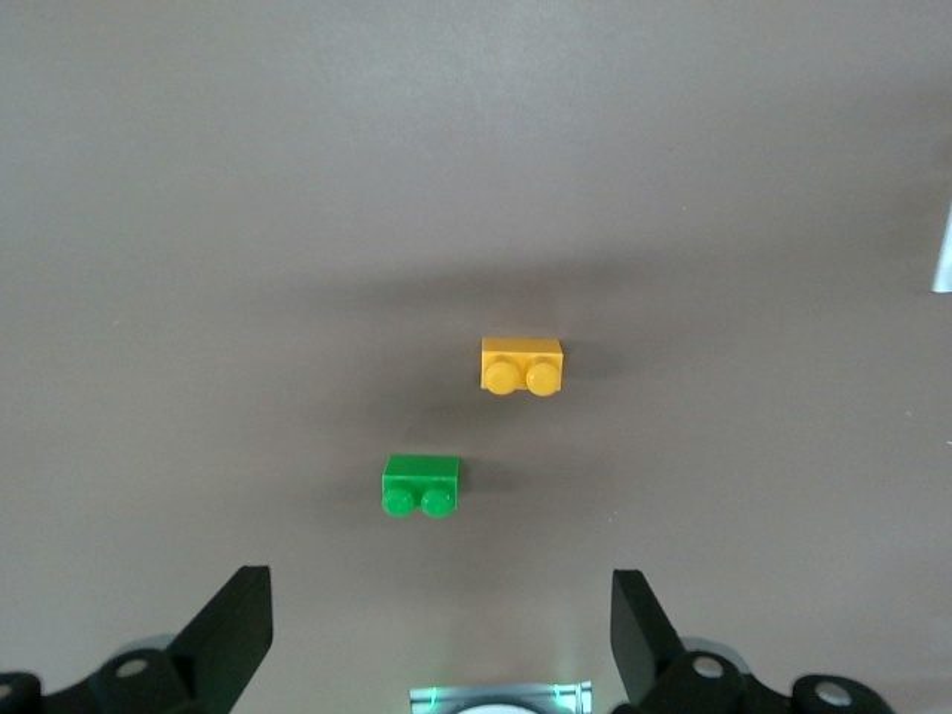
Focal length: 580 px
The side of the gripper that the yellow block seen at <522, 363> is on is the right.
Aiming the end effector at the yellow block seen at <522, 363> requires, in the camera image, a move up.
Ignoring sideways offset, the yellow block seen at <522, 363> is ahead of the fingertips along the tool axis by twenty-nine centimetres.
